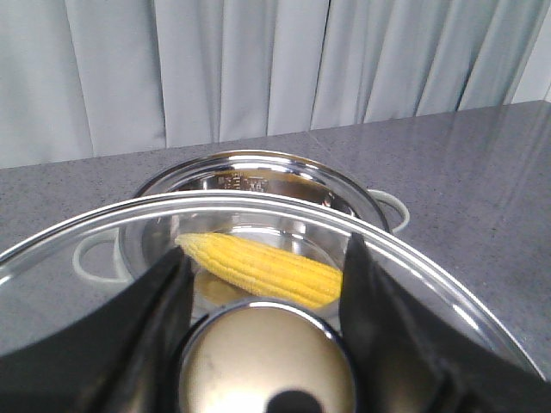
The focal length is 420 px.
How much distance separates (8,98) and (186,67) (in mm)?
250

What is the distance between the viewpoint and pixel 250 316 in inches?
3.94

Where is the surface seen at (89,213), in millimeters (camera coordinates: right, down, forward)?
(-79, 11, 181)

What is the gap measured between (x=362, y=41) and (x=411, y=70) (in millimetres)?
148

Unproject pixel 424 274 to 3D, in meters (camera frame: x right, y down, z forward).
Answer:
(0.062, 0.037, 0.177)

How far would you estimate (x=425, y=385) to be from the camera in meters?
0.073

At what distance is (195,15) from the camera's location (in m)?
0.623

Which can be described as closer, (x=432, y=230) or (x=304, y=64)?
(x=432, y=230)

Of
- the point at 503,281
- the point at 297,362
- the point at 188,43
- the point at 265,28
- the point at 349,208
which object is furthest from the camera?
the point at 265,28

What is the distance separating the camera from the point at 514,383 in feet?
0.216

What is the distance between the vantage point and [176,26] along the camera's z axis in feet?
2.022

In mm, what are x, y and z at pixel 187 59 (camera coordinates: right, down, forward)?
(-137, -197, 653)

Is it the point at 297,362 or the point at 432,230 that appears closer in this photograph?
the point at 297,362

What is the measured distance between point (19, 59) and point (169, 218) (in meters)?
0.504

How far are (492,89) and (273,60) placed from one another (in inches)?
22.54

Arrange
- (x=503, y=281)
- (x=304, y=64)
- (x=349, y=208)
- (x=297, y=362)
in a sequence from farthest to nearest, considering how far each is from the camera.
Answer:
(x=304, y=64) > (x=503, y=281) > (x=349, y=208) > (x=297, y=362)

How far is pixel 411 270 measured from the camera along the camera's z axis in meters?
0.180

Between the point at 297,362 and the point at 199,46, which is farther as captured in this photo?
the point at 199,46

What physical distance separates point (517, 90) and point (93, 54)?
938mm

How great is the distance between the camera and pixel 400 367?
8.2 cm

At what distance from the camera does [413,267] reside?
18.0cm

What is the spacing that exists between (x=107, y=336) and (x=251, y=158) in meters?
0.398

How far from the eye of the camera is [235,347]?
3.72 inches
